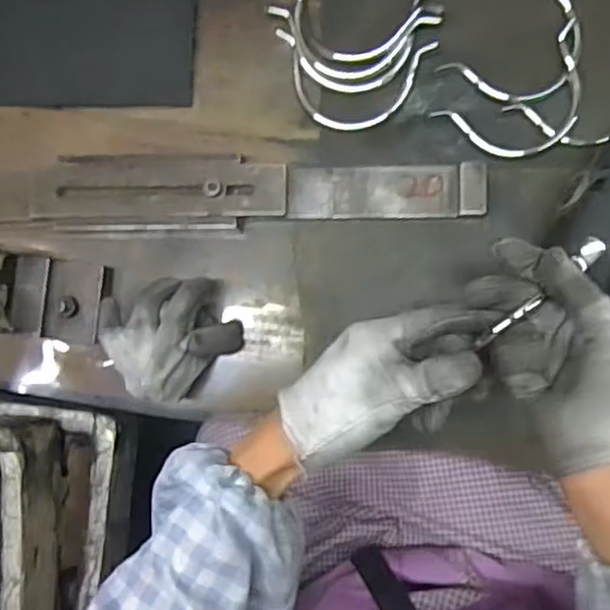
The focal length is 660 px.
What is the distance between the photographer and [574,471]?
33.4 centimetres

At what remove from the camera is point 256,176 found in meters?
0.516

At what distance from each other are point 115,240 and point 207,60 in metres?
0.166

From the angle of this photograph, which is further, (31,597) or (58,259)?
(31,597)

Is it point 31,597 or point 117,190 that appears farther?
point 31,597

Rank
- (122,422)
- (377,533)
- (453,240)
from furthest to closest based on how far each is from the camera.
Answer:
(122,422) > (377,533) > (453,240)

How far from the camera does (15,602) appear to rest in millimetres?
571

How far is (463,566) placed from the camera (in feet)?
1.684

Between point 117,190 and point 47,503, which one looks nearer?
point 117,190

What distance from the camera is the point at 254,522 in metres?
0.342

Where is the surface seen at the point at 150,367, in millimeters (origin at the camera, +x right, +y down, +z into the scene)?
(-110, 45, 475)

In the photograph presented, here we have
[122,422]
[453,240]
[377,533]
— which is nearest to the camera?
[453,240]

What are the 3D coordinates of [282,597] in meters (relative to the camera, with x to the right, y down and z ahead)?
(-0.013, 0.167, 0.371)

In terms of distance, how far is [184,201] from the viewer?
0.517 m

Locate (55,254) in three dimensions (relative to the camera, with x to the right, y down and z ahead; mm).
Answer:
(-195, -39, 524)

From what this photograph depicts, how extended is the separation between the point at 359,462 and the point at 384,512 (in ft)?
0.165

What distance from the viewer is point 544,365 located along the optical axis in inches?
14.24

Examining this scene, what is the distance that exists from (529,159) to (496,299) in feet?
0.692

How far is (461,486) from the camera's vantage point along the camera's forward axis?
1.840 feet

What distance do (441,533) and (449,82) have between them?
37.0cm

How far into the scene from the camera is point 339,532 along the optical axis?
0.563 meters

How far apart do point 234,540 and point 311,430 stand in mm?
74

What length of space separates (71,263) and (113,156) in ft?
0.299
